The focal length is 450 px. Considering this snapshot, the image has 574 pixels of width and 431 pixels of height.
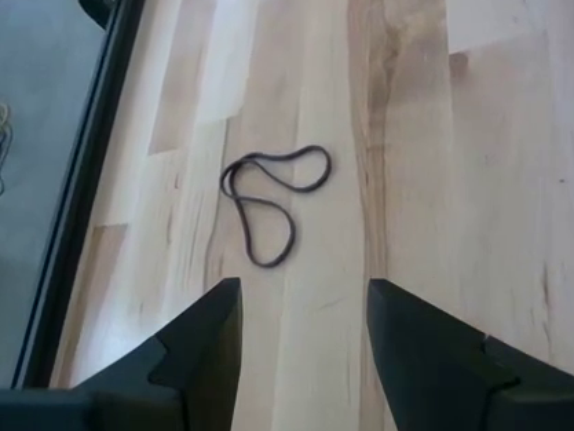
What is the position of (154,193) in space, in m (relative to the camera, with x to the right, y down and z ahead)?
(-0.096, -0.016, 0.318)

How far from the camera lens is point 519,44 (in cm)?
22.0

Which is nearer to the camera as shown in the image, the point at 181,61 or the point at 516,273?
the point at 516,273

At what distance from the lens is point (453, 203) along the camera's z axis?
0.209m

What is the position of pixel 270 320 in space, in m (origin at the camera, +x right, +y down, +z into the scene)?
(-0.009, 0.055, 0.234)

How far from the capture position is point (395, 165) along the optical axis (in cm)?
23.1

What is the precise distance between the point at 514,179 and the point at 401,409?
0.147m

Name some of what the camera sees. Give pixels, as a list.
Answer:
- black band (273, 204)

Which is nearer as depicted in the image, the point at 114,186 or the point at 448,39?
the point at 448,39

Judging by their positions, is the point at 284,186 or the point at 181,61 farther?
the point at 181,61

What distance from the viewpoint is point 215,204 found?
284 mm

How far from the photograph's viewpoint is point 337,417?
0.200 metres

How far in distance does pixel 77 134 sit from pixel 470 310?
327 mm

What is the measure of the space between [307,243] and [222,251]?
0.057m

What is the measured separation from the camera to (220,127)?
30.7 cm

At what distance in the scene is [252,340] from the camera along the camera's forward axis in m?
0.236

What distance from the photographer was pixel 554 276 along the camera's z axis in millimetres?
179

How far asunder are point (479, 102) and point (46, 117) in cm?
261.1
